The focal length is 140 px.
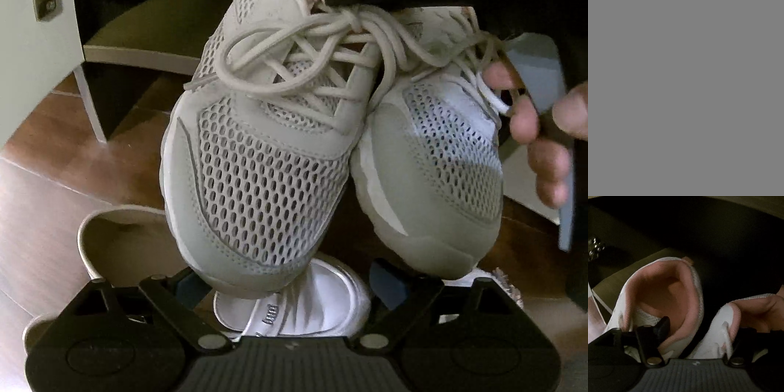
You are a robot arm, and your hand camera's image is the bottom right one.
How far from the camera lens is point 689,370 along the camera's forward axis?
0.175 feet

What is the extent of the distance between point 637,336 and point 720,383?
0.06 meters

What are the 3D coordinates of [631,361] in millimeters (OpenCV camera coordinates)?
(-25, 31, 56)

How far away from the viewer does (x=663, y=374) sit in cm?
5.1

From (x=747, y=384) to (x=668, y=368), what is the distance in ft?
0.11

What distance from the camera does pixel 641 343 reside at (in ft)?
0.24

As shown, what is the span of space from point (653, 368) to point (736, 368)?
0.04m

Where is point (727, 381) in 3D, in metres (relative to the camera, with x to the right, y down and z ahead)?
(0.015, 0.034, 0.045)

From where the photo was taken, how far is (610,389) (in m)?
0.04

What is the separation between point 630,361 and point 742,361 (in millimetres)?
50

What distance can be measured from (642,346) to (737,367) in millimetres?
49

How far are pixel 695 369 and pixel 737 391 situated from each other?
0.79 inches

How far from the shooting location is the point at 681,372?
52 millimetres

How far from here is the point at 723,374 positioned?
5.0 cm

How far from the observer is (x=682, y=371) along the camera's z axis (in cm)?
5.3

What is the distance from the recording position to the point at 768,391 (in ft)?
0.12

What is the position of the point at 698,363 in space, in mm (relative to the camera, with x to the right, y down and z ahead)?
(5, 31, 57)

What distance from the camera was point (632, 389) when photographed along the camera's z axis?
0.134 ft
